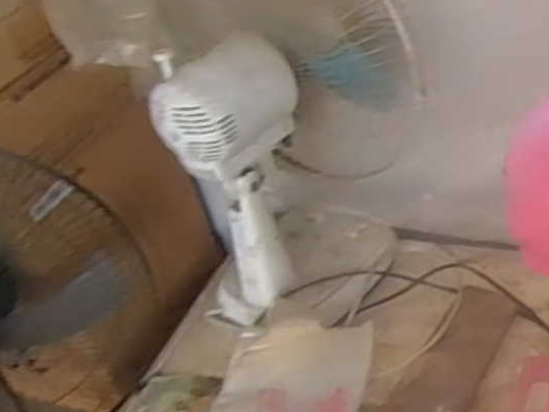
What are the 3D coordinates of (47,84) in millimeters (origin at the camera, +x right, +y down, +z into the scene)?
(-245, -136, 870)

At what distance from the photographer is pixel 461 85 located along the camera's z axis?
83.0 centimetres

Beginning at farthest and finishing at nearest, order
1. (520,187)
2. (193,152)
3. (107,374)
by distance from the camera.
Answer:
1. (107,374)
2. (193,152)
3. (520,187)

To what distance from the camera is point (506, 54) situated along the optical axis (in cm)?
79.1

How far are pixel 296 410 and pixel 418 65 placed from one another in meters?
0.388

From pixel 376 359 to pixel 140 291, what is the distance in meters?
0.277

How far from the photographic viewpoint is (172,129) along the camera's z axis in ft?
2.426

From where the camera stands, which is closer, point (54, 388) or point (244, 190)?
point (244, 190)

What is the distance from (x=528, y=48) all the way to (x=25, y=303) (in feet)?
2.096

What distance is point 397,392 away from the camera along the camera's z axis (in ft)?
2.499

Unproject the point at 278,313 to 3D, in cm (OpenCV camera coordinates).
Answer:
(0.8, 12.6, 84.3)

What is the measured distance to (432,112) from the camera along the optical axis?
0.857 m

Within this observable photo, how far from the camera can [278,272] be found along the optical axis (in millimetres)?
874

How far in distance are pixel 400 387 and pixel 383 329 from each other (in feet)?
0.263

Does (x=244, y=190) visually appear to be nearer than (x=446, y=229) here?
Yes

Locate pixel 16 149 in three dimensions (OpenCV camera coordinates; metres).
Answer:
(-0.265, -0.059, 0.831)

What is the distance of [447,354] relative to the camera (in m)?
0.774

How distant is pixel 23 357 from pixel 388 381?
529 millimetres

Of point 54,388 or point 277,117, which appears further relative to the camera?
point 54,388

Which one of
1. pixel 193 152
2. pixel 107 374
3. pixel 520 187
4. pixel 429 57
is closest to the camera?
pixel 520 187

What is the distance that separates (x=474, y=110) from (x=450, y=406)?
34.8 centimetres

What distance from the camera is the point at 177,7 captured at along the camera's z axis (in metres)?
0.967

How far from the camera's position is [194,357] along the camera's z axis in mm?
911
